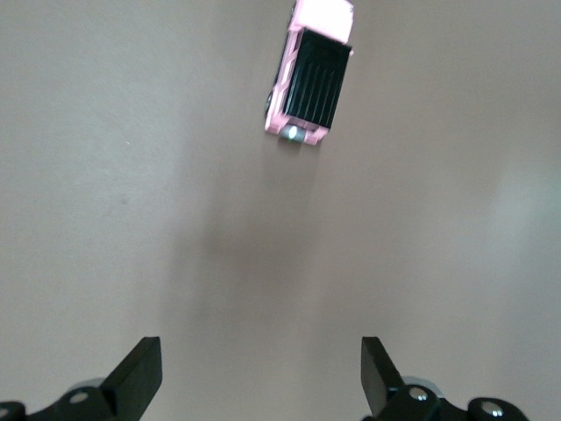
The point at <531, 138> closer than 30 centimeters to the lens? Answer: No.
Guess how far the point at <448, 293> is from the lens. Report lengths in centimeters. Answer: 37.9 centimeters.
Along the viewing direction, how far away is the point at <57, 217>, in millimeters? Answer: 268 millimeters.
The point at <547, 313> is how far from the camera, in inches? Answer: 16.7 inches.
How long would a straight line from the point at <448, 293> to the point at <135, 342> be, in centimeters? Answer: 32.6 centimeters.
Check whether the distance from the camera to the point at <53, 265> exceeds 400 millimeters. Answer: No.
